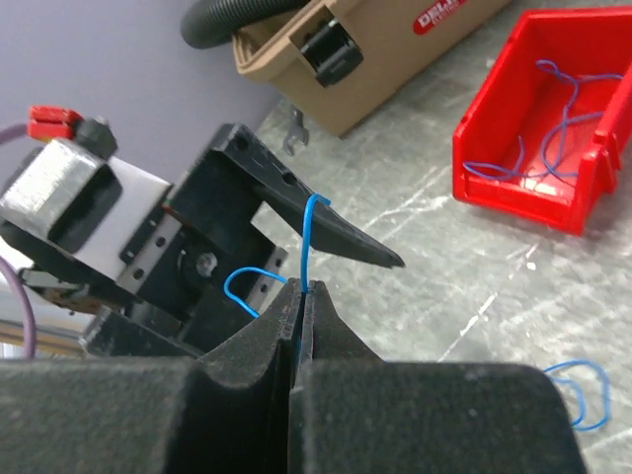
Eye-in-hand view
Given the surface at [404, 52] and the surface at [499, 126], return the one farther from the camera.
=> the surface at [404, 52]
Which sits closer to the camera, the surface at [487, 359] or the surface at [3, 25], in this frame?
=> the surface at [487, 359]
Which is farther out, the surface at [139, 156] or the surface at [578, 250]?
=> the surface at [139, 156]
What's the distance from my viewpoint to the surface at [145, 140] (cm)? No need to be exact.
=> 70 cm
